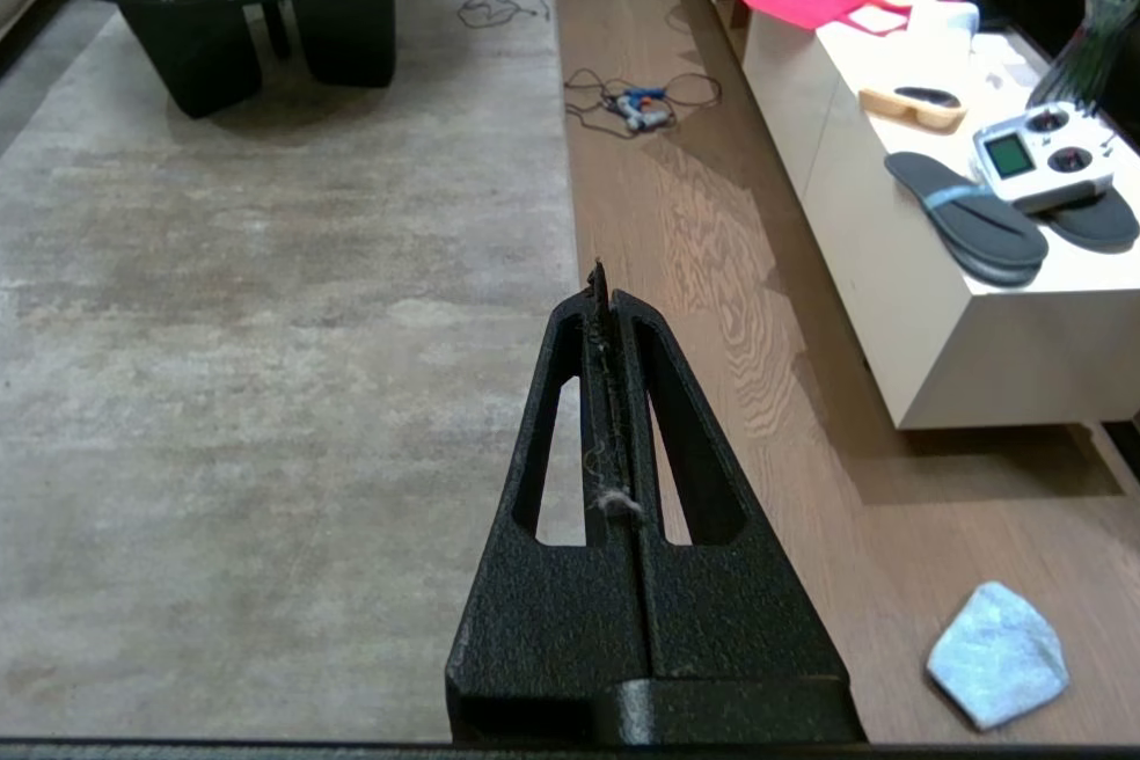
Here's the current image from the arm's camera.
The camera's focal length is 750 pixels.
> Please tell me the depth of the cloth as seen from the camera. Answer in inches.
38.9 inches
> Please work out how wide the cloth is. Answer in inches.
6.5 inches
